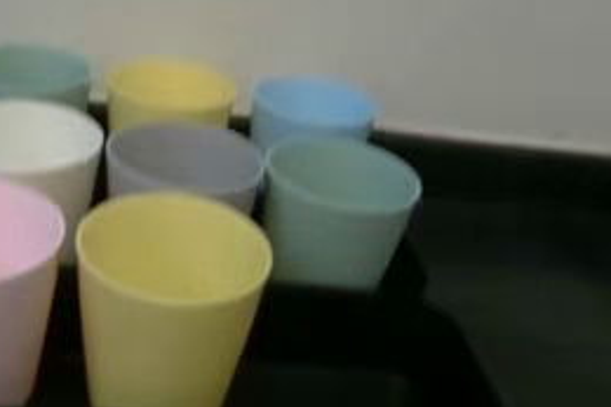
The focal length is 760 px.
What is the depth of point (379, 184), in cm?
38.9
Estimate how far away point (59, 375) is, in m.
0.337
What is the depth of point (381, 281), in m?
0.391
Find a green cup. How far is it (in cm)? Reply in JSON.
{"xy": [55, 69], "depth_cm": 45.9}
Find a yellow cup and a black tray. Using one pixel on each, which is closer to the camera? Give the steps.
Yellow cup: pixel (175, 255), depth ≈ 31.8 cm
Black tray: pixel (367, 389), depth ≈ 35.8 cm
Depths: 31.8 < 35.8
Closer: yellow cup
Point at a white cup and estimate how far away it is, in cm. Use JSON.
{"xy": [29, 142], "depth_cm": 38.1}
